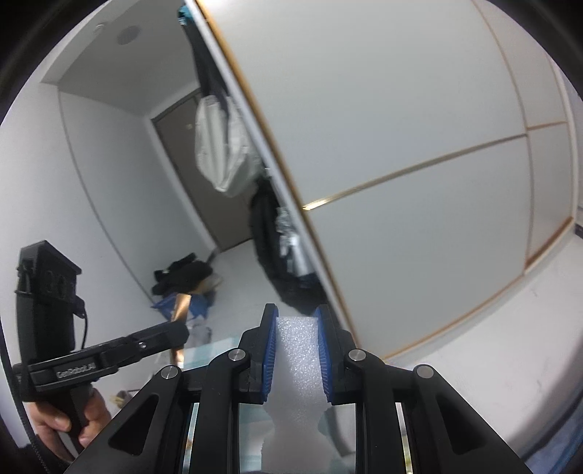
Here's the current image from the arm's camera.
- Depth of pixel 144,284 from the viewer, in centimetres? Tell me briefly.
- From where the picture was taken, pixel 144,284 is about 138.4 cm away.
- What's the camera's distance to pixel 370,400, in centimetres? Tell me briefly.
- Looking through the camera, pixel 370,400 is about 5.5 cm away.
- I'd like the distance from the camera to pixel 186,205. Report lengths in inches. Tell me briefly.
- From the viewpoint of this photo, pixel 186,205 is 96.2 in away.
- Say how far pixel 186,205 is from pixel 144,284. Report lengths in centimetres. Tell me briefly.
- The estimated distance from pixel 144,284 to pixel 186,205 is 134.4 cm.
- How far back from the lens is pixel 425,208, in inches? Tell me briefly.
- Pixel 425,208 is at a depth of 16.6 in.
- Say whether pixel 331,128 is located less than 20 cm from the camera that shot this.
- no
